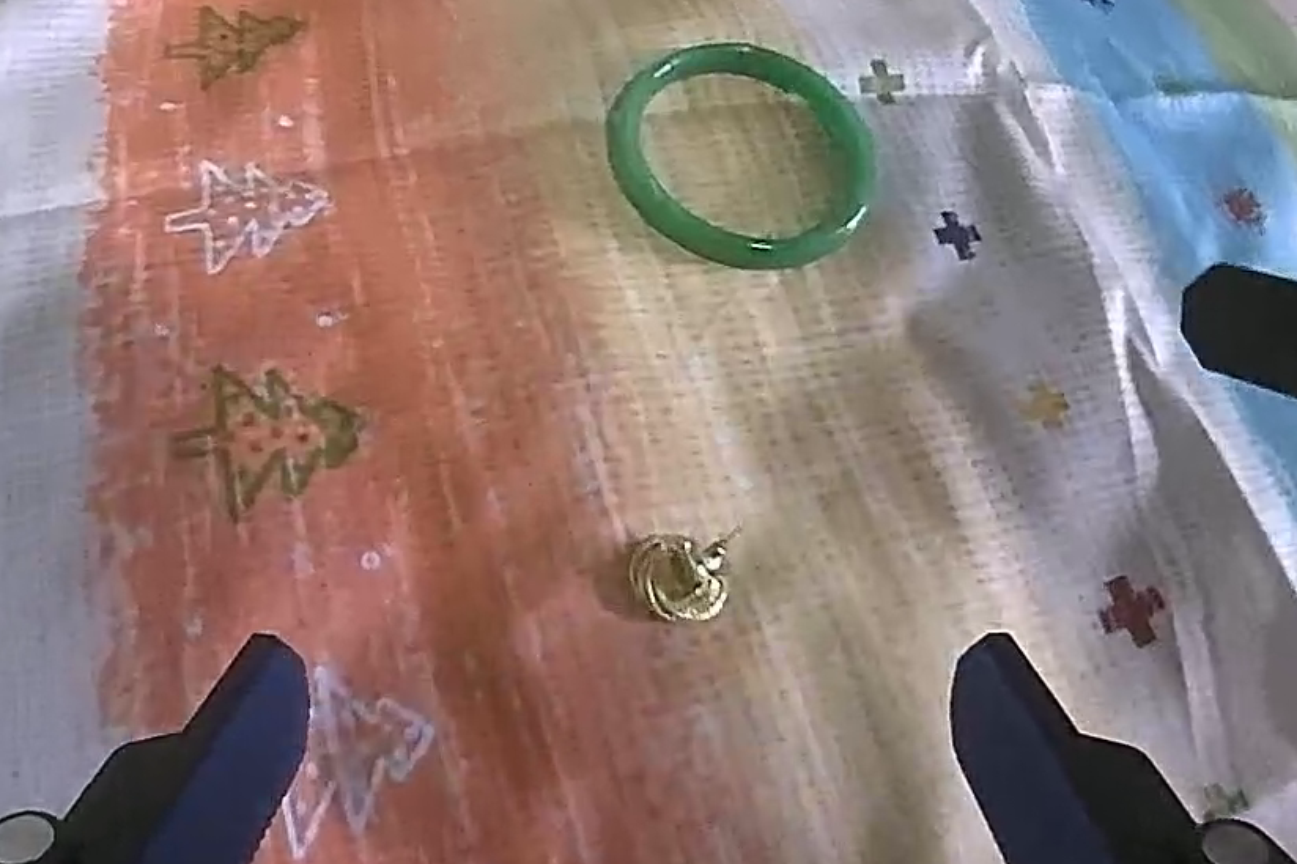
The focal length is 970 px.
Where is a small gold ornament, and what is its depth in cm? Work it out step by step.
Pixel: (676, 579)
Endpoints: (628, 576), (727, 579)
Size in pixels = sqrt((727 - 628)**2 + (579 - 576)**2) = 99 px
Actual size ~ 2.1 cm
Distance from the camera = focal length * actual size / size in pixels = 970 * 2.1 / 99 = 20.6 cm
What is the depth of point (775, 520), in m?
0.213
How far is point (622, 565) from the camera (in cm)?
20.2
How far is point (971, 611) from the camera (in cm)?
21.0
